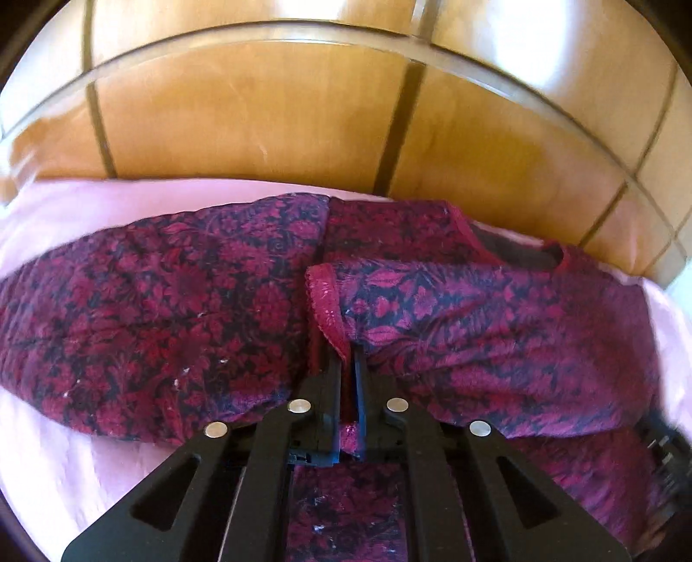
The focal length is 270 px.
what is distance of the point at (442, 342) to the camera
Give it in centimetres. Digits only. 12.1
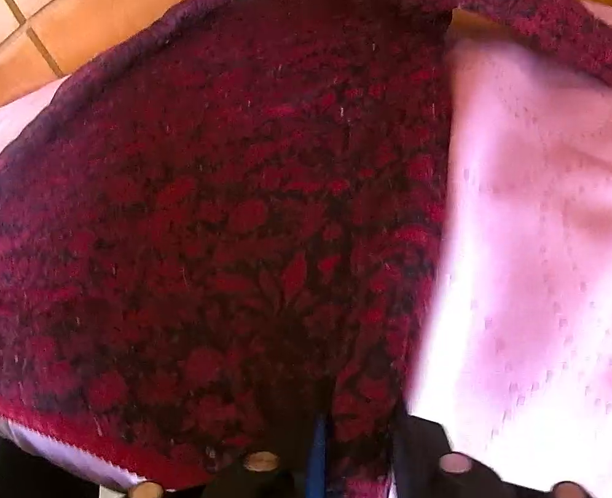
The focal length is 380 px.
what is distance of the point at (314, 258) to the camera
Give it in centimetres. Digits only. 15.7
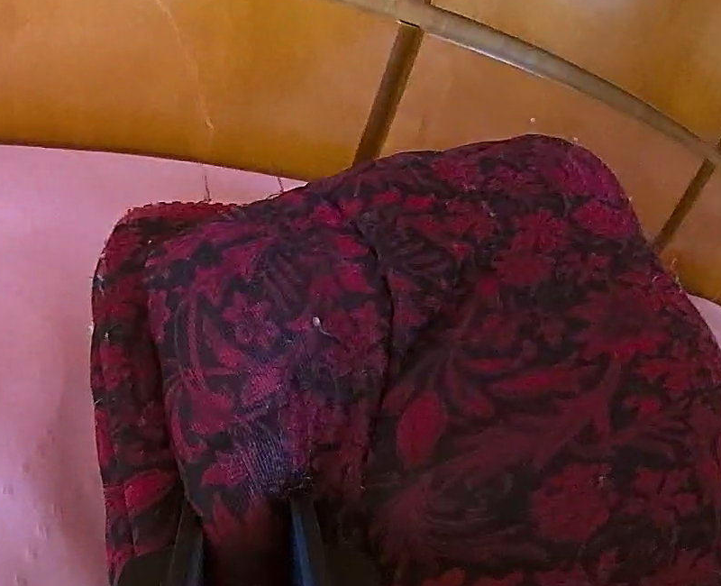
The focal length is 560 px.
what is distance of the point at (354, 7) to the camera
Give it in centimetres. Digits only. 39.5
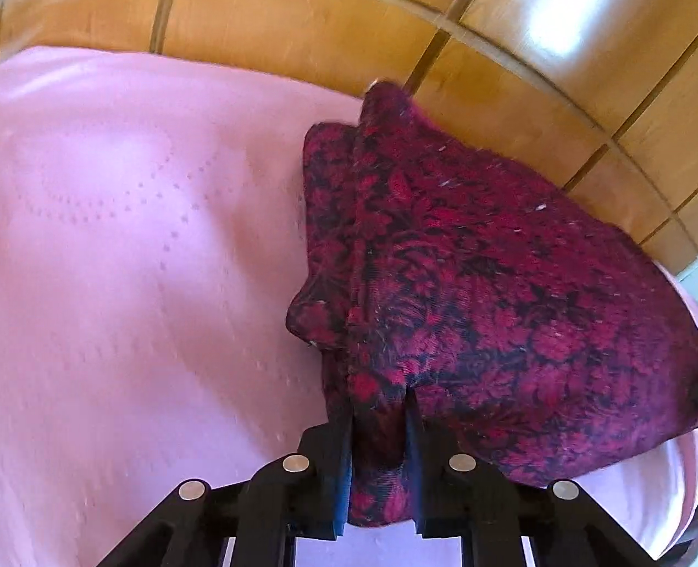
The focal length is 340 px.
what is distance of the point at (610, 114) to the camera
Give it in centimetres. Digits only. 41.6
